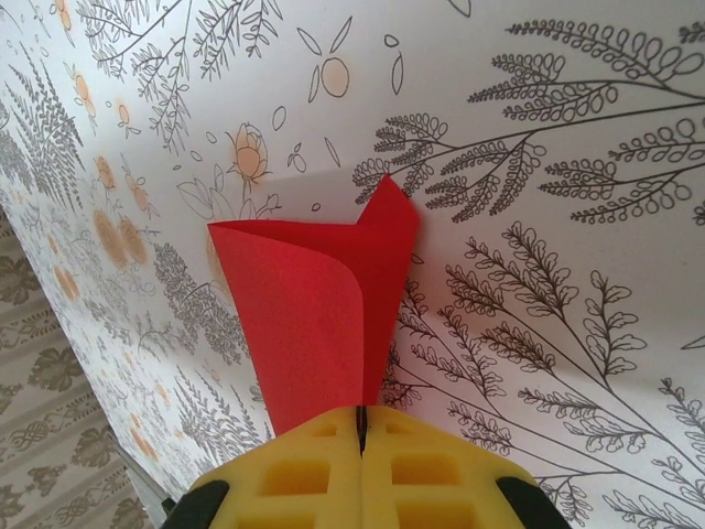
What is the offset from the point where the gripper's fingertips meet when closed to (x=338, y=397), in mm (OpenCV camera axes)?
(-7, 7, 46)

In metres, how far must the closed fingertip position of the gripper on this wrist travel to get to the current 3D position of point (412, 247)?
0.045

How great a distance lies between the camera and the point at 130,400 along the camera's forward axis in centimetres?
43.7

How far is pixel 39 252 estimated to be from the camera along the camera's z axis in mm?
465

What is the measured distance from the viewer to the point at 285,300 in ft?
0.457

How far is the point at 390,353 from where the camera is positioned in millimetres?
131

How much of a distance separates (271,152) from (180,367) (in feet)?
0.656

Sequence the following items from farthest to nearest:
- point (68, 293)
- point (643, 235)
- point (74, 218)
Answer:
point (68, 293)
point (74, 218)
point (643, 235)

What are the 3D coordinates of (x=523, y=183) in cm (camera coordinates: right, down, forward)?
(3.3, -1.6, 8.4)

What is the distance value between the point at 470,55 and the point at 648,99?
0.031 metres

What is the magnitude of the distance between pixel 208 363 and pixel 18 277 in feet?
1.644

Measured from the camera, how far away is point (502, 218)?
9.0 centimetres

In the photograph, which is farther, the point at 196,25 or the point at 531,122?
the point at 196,25

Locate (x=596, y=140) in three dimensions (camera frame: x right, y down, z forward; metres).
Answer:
(0.041, -0.021, 0.073)

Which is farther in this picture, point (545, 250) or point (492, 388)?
point (492, 388)

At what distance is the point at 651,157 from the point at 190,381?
0.277 metres

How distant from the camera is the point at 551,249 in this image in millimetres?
85

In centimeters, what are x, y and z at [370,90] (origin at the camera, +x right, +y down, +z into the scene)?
(0.3, -4.0, 9.9)

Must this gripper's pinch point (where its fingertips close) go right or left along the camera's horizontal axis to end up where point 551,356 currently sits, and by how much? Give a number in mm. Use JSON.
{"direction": "right", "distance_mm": 42}

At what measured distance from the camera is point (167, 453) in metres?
0.414

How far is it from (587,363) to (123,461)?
76.7 centimetres

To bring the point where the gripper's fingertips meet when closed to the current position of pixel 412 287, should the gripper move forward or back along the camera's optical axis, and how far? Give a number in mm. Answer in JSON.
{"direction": "forward", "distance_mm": 21}

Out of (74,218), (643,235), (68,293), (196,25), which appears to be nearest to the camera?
(643,235)

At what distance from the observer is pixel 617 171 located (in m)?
0.072

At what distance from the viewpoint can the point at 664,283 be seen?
0.243ft

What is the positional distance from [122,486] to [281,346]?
0.719 meters

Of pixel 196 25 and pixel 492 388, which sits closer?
pixel 492 388
